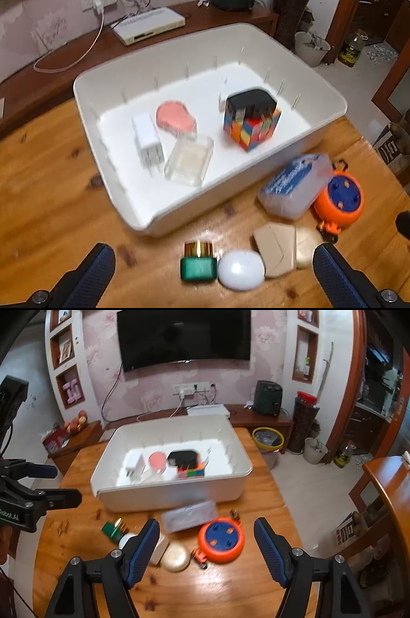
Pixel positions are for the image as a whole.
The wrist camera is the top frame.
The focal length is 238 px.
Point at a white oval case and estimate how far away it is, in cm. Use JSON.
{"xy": [241, 270], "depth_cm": 23.5}
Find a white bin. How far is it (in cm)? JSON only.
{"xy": [323, 89], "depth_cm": 29.6}
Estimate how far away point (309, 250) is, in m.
0.252
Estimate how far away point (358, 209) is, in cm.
25.9
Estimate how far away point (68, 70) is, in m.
0.839
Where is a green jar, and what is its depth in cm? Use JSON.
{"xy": [198, 263], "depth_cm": 22.3}
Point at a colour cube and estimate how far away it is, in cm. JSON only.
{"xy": [251, 123], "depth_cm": 28.3}
